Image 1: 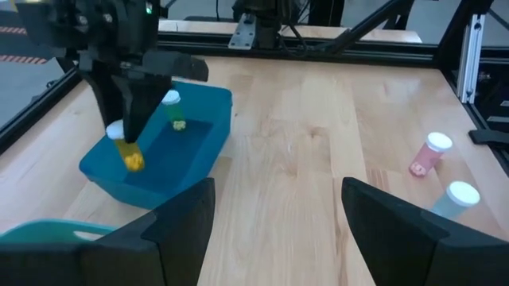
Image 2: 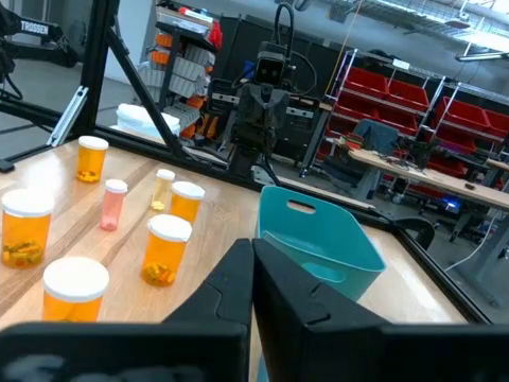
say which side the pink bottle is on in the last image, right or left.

left

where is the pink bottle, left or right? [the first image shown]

right

